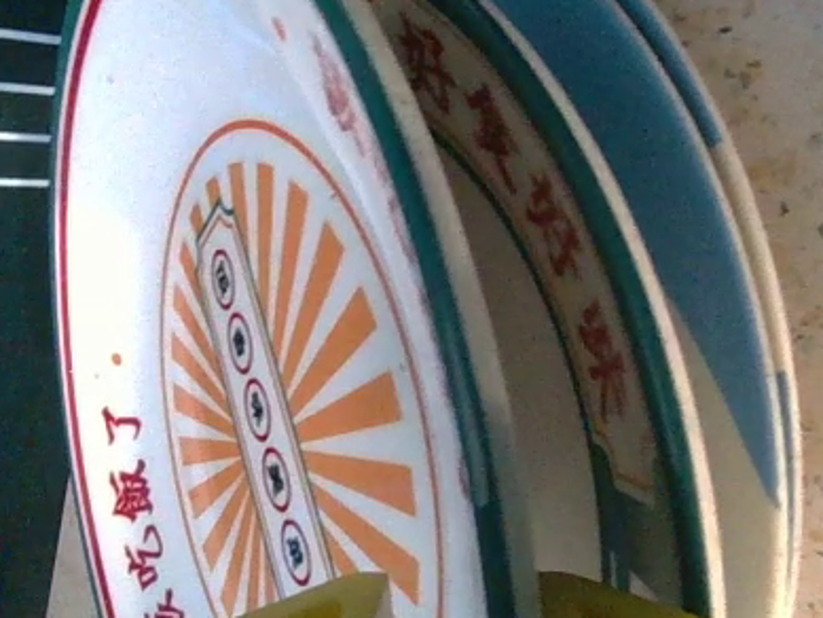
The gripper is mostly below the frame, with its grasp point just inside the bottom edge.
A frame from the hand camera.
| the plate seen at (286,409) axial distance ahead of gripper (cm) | 6.3 |
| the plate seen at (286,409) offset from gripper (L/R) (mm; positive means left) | 32 |
